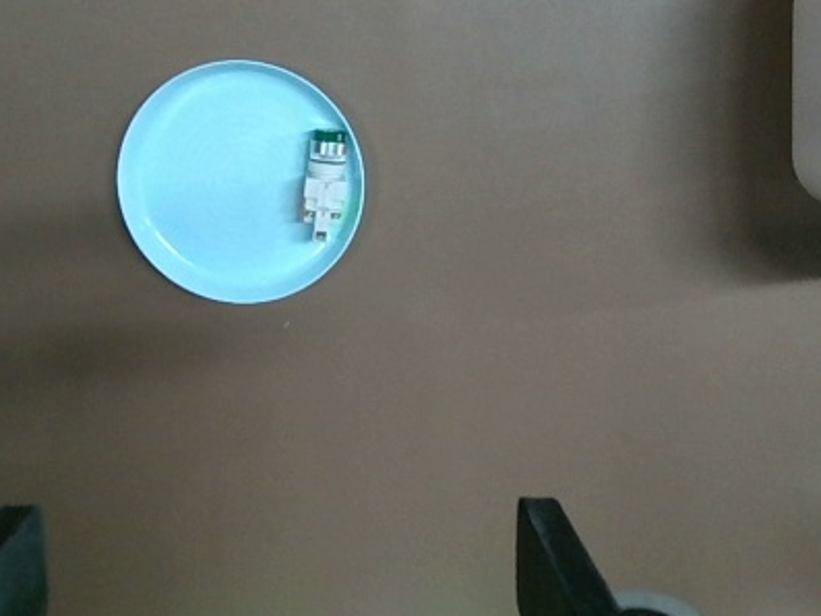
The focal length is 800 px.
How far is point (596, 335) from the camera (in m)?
0.642
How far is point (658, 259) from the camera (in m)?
0.627
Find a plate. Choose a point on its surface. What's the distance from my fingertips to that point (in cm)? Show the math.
Where the fingertips would meet: pixel (285, 519), depth ~ 16.4 cm
Plate: pixel (211, 162), depth ~ 61.0 cm
Forward = object depth - fingertip depth = 61.0 - 16.4 = 44.6 cm
Right of the fingertips ~ -8.4 cm
Down from the fingertips ~ -10.4 cm
Total distance = sqrt(forward**2 + right**2 + down**2) = sqrt(44.6**2 + (-8.4)**2 + (-10.4)**2) = 46.6 cm
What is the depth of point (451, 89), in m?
0.599
